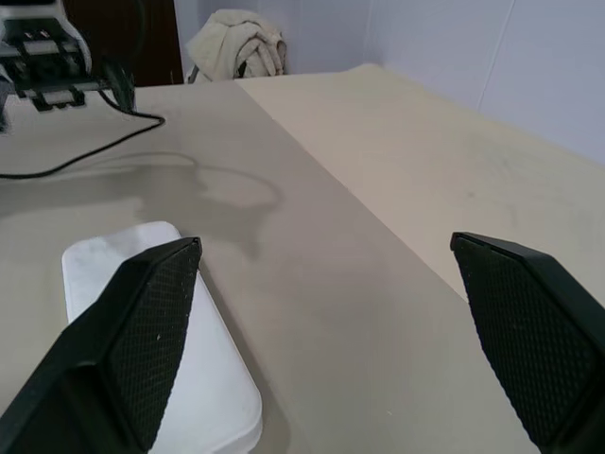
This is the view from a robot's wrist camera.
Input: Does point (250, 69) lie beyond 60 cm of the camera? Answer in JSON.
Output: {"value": true}
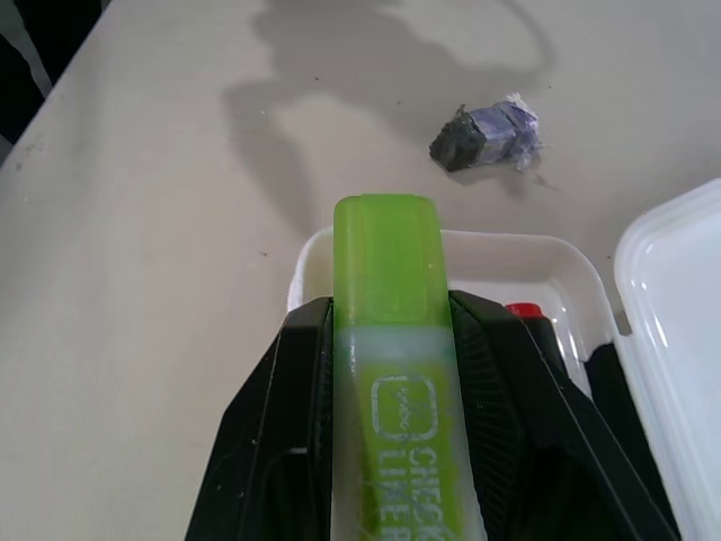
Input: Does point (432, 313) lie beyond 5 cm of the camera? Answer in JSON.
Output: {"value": true}
